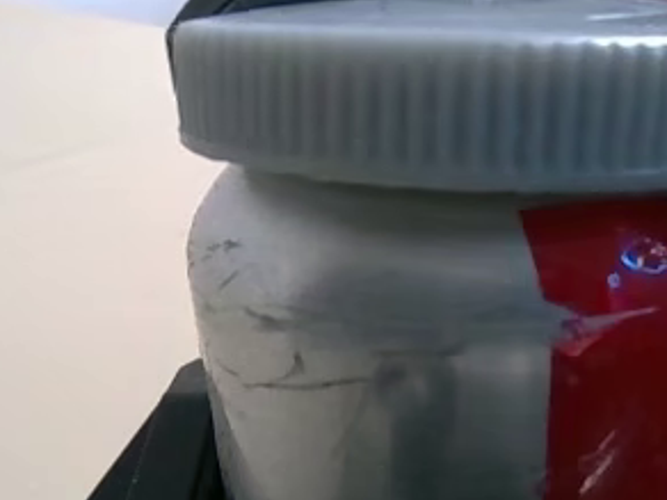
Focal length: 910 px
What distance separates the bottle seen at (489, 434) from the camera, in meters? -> Its depth is about 0.068 m.
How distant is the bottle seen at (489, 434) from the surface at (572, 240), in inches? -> My estimate is 0.6 in.
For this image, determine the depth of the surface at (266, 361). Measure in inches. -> Looks like 2.9 in.
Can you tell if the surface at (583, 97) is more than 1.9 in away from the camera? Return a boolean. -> True
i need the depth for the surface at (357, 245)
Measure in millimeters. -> It's roughly 69 mm from the lens.
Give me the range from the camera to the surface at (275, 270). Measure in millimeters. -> It's about 73 mm away.
